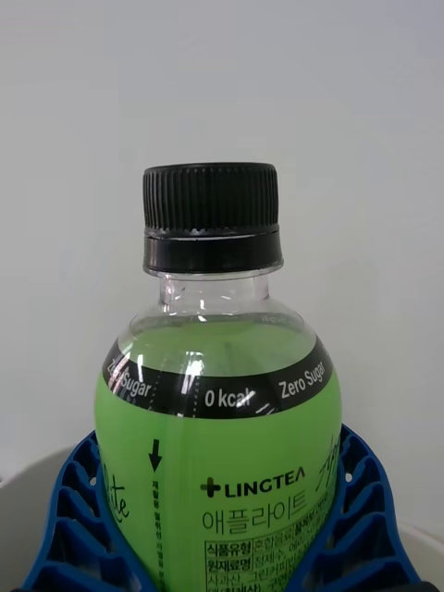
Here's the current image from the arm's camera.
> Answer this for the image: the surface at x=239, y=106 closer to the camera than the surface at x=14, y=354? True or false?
True.
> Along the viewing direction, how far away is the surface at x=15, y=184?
Roughly 36.2 cm.
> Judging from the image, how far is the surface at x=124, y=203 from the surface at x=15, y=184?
Roughly 13.3 cm.
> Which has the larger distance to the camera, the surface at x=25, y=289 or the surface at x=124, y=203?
The surface at x=25, y=289.
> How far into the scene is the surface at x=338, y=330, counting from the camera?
Roughly 25.8 cm.
